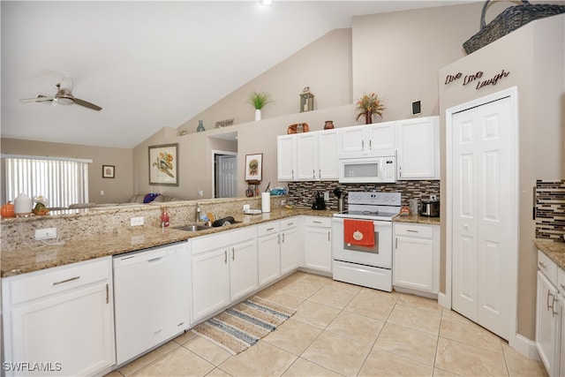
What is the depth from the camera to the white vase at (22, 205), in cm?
196.3
